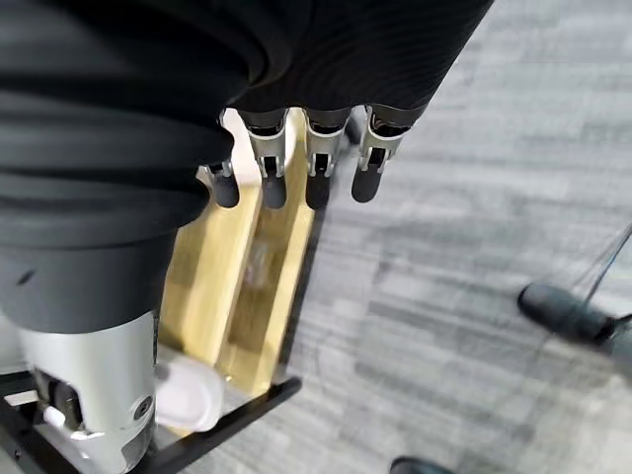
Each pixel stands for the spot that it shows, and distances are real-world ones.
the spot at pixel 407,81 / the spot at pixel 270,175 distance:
9.5 centimeters.
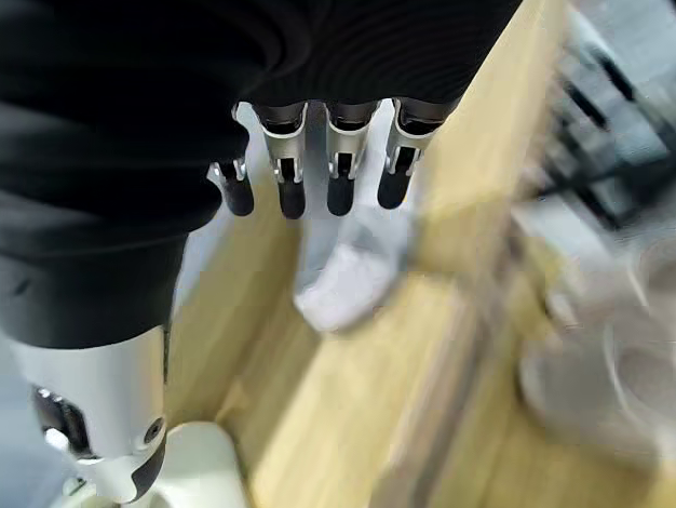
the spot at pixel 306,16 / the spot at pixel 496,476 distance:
14.7 centimeters.
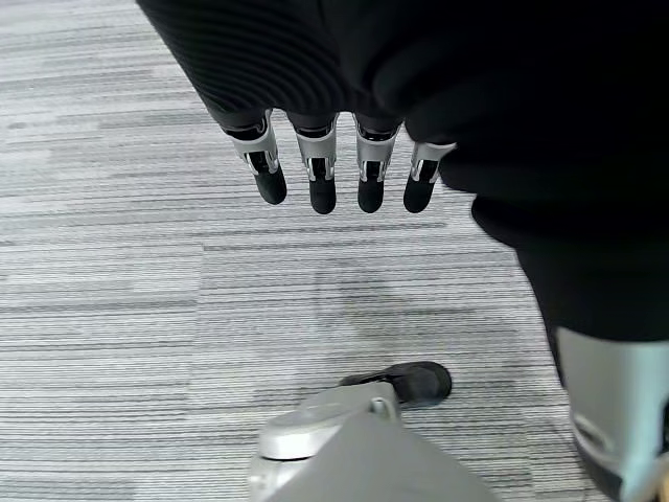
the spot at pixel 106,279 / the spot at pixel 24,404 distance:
24.6 centimeters.
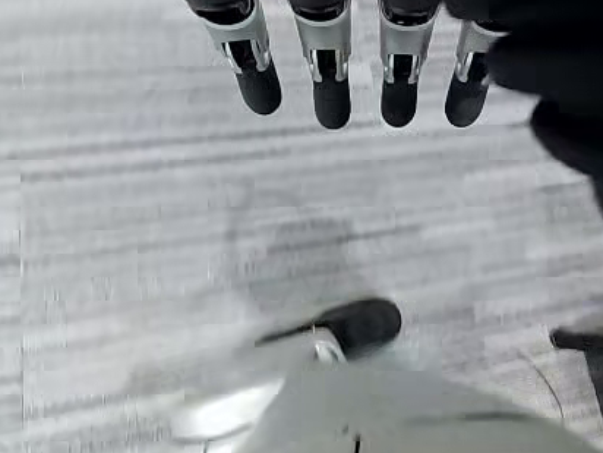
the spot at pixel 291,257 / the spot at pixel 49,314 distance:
28.2 centimeters.
